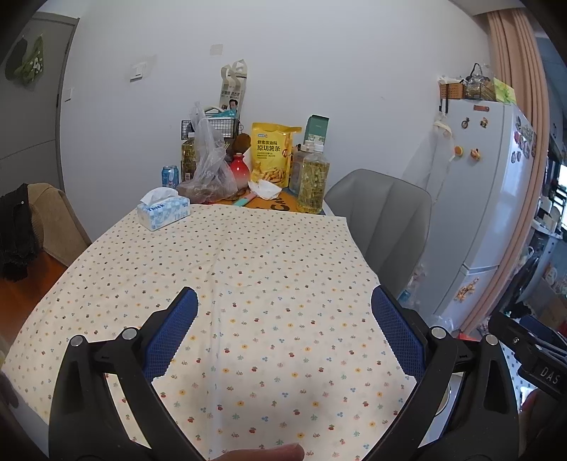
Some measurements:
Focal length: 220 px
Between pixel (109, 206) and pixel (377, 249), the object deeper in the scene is pixel (109, 206).
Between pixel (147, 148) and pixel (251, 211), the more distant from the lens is pixel (147, 148).
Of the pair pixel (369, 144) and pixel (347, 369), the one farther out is pixel (369, 144).
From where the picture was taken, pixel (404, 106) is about 94.3 cm away.
